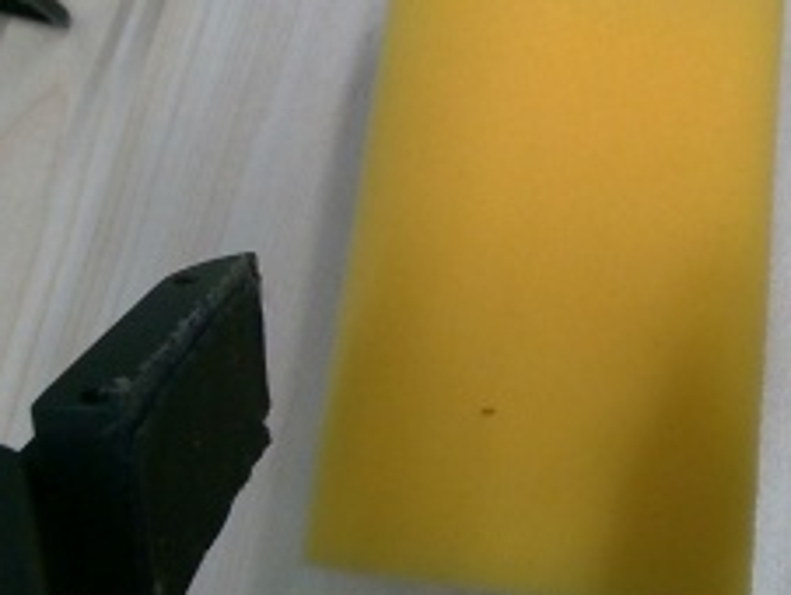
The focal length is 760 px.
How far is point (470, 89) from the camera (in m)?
0.130
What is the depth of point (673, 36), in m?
0.130
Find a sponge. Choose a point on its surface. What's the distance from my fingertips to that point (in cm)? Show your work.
Where the fingertips would meet: pixel (537, 302), depth: about 11.4 cm
Sponge: pixel (565, 267), depth: about 12.4 cm
Forward = object depth - fingertip depth = 12.4 - 11.4 = 1.0 cm
Right of the fingertips: about 0.5 cm
Down from the fingertips: about -0.5 cm
Straight-line distance = sqrt(forward^2 + right^2 + down^2) = sqrt(1.0^2 + 0.5^2 + (-0.5)^2) = 1.2 cm
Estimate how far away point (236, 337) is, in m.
0.087
